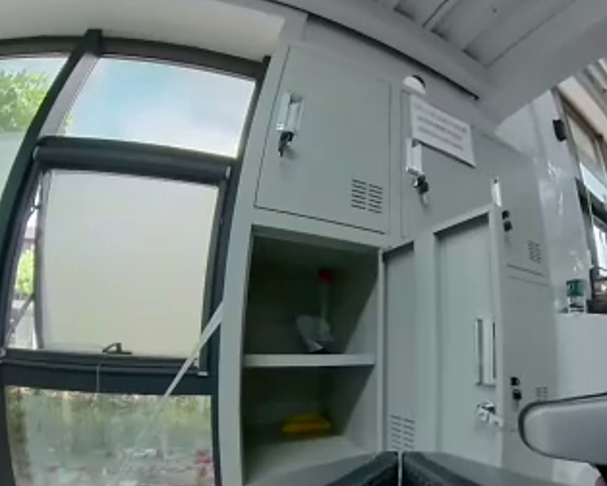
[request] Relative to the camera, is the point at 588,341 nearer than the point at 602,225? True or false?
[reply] True.
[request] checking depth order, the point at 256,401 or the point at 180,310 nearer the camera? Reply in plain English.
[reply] Of the two, the point at 256,401 and the point at 180,310, the one nearest the camera is the point at 256,401.
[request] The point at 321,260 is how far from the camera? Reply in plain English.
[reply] The point at 321,260 has a depth from the camera of 688 mm.
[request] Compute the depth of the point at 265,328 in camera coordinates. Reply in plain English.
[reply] The point at 265,328 is at a depth of 786 mm.
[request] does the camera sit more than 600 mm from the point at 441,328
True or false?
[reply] False.
